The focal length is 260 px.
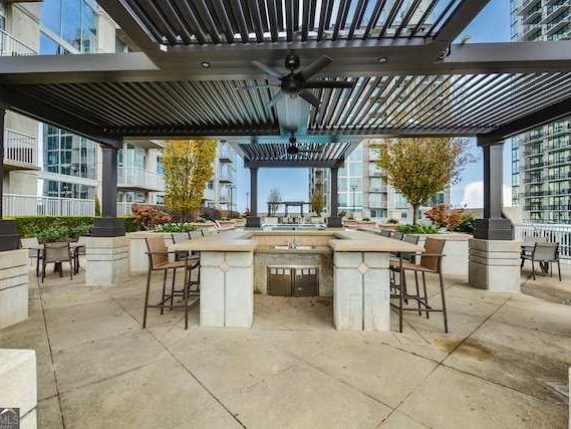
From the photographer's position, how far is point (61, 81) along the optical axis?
382 cm

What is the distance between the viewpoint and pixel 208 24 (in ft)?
9.68

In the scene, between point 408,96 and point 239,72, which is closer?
point 239,72

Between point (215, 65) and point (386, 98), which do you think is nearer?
point (215, 65)

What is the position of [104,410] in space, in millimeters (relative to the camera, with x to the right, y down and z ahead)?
(-1433, 1548, 2027)

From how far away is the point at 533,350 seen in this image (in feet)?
10.2

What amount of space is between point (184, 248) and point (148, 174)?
47.5ft

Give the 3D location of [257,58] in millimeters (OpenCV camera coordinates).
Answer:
(-380, -2071, 3472)

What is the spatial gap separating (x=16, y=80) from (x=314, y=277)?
5678 mm

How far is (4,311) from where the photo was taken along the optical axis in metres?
3.51

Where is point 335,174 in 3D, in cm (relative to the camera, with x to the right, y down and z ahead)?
(203, -165, 1079)

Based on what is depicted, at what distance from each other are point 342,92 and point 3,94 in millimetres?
5386

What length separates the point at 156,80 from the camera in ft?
12.7

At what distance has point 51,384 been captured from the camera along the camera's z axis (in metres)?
2.31

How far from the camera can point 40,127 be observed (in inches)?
434

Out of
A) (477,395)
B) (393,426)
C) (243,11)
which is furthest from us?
(243,11)

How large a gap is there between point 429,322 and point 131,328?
422 cm

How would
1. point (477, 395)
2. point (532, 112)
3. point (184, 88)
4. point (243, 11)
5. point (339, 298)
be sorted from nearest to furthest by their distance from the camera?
point (477, 395) < point (243, 11) < point (339, 298) < point (184, 88) < point (532, 112)

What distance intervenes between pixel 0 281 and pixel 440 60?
22.0 ft

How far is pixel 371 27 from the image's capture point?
3.00m

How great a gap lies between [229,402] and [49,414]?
1363mm

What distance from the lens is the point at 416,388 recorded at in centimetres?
237

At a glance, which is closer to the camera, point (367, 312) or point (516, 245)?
point (367, 312)
